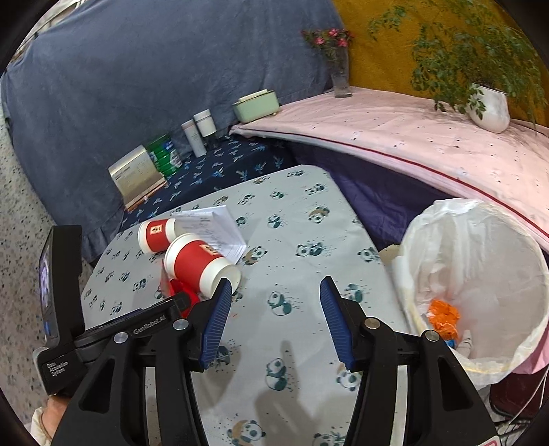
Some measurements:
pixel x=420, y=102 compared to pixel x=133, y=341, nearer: pixel x=133, y=341
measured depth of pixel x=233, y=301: 24.4 centimetres
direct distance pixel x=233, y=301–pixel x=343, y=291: 12.9 centimetres
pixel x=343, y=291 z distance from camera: 21.1 centimetres
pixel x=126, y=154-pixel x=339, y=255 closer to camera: pixel x=339, y=255
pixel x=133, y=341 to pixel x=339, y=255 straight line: 22.9 centimetres
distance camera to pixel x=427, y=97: 63.2 centimetres
